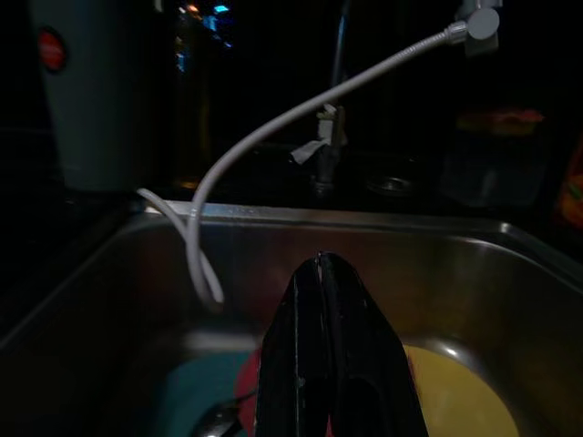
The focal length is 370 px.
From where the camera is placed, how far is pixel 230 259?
1.611 feet

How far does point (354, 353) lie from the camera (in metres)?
0.07

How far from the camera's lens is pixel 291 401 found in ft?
0.20

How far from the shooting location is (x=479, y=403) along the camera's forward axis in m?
0.44

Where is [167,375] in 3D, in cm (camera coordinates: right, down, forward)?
(-16.1, 21.2, 46.2)

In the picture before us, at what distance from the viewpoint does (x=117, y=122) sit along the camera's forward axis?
431mm

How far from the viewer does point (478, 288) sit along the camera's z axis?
485 millimetres

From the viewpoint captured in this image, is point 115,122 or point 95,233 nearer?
point 95,233

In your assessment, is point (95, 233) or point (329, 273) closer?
point (329, 273)

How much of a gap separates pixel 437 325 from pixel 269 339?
0.51m

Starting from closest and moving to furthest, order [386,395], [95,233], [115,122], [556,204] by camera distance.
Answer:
[386,395] → [95,233] → [115,122] → [556,204]

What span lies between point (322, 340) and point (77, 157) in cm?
45.9

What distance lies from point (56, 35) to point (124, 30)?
0.07 meters

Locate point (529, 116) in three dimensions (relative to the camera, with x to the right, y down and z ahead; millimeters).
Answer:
(310, -121, 480)

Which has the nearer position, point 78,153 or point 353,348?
point 353,348

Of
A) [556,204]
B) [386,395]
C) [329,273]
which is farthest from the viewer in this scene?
[556,204]

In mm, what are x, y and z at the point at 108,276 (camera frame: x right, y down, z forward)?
(-197, 71, 388)

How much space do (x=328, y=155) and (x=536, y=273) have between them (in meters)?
0.29

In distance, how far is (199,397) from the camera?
17.42 inches

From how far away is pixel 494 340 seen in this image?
0.47m

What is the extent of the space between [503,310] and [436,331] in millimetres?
98

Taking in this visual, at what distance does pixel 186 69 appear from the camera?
0.46m
